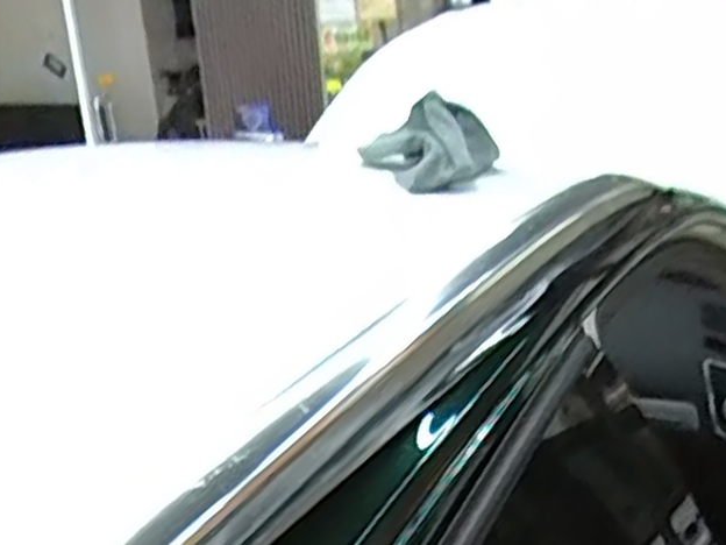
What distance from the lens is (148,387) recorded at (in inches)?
53.51

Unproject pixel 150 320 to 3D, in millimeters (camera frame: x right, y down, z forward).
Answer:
(-319, 72, 1384)

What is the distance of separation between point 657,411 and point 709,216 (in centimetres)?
53.0

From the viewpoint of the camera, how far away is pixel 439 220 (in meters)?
1.40

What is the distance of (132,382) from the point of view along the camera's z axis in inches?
52.94

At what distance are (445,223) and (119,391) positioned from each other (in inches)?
20.62

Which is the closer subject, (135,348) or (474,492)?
(474,492)

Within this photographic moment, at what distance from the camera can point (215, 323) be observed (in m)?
1.37

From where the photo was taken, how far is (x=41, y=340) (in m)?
1.35

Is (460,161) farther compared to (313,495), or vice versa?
(460,161)

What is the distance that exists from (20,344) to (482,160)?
2.350ft

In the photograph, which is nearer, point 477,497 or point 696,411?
point 477,497

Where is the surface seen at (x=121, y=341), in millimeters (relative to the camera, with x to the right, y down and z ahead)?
(-369, 106, 1412)

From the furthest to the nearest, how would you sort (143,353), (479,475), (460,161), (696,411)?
(696,411)
(143,353)
(460,161)
(479,475)

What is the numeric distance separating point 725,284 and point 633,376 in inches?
16.09

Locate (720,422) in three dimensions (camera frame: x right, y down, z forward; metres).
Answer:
(0.644, 0.269, 1.636)

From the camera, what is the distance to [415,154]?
1.02 metres

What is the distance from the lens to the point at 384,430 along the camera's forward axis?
0.55 m

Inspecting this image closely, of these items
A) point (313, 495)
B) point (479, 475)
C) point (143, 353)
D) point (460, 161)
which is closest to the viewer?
point (313, 495)

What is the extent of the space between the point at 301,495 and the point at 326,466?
27mm

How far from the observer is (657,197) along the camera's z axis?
1.07m

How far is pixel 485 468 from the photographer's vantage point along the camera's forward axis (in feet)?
1.81

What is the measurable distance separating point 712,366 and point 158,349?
1046mm
